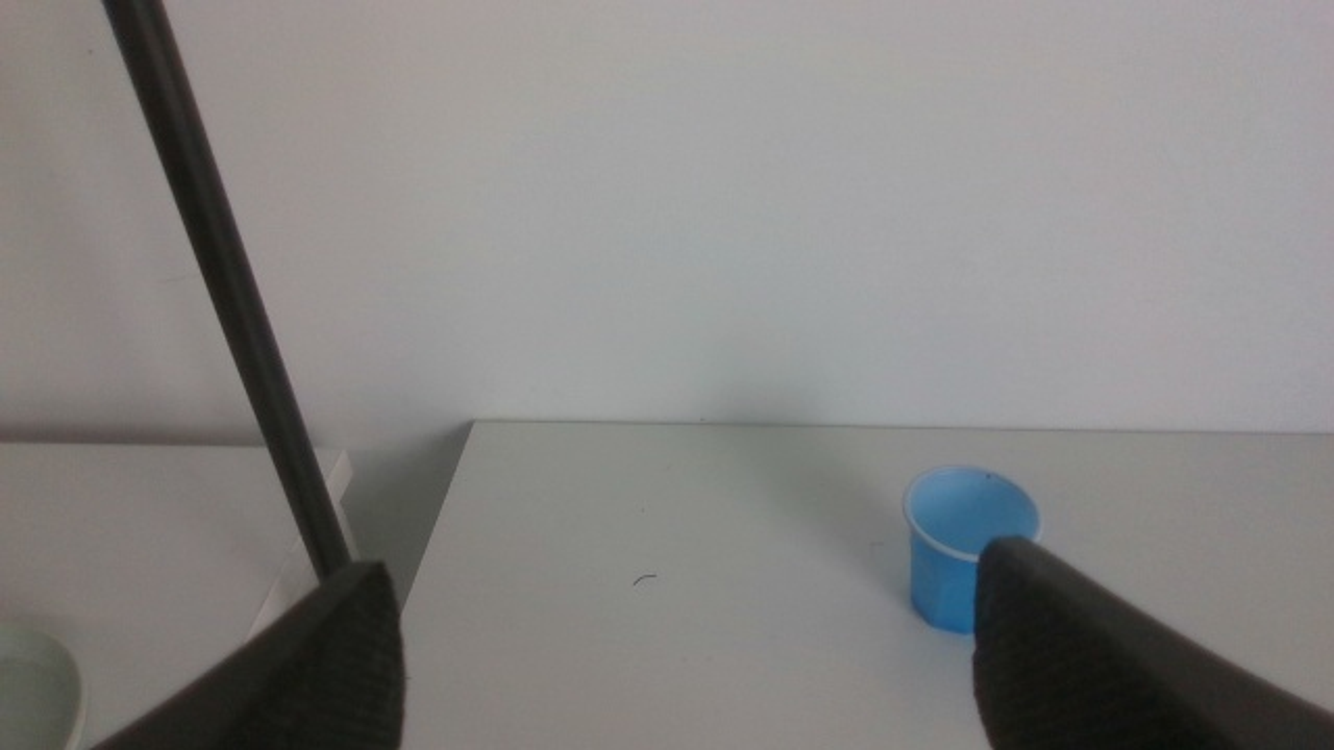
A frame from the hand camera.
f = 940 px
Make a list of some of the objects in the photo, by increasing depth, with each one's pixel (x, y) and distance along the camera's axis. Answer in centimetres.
1. black metal pole: [146, 42]; 35.6 cm
2. white bowl: [42, 688]; 52.9 cm
3. blue plastic cup: [951, 513]; 52.9 cm

